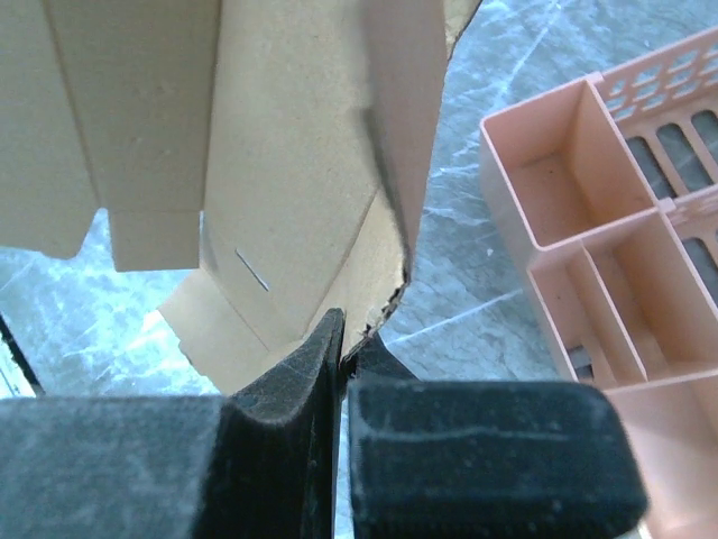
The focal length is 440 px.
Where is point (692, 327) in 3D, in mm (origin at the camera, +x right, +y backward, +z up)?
(167, -224, -31)

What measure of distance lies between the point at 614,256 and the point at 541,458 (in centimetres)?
29.7

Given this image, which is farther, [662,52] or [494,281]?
[494,281]

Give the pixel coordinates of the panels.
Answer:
(291, 191)

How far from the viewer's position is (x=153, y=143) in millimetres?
189

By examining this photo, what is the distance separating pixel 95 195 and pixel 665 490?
0.346m

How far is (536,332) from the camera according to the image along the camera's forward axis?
0.985 ft

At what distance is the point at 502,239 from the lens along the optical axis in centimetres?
32.0

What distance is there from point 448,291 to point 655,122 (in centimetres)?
18.8

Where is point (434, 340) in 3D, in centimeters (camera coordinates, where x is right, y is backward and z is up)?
(4.8, -31.4, -5.3)

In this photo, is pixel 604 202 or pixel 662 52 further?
pixel 604 202

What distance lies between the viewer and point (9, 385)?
1.279ft

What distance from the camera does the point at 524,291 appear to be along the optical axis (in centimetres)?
30.8

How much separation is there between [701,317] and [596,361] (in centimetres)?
7.6

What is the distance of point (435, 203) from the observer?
337 millimetres

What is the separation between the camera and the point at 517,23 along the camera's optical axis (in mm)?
354

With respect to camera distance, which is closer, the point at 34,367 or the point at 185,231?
the point at 185,231

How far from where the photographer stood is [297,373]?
0.087 m
